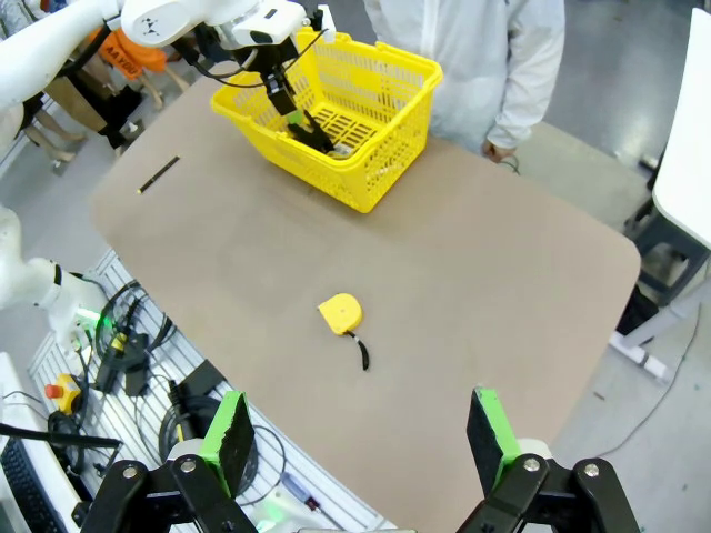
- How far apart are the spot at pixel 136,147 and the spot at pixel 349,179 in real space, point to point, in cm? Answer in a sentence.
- The segment joining the spot at pixel 136,147 and the spot at pixel 349,179 has a length of 73.3 centimeters.
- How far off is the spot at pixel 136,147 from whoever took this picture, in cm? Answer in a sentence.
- The range from the camera to the spot at pixel 136,147 is 96.0 centimeters.
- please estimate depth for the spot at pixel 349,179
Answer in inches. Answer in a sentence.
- The camera sees the spot at pixel 349,179 at a depth of 23.1 inches.
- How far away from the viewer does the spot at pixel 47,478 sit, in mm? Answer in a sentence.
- The range from the camera to the spot at pixel 47,478 is 700 millimeters.
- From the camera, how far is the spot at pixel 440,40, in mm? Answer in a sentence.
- The estimated depth of the spot at pixel 440,40 from the camera is 617 millimeters.
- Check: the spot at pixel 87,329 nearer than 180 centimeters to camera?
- yes
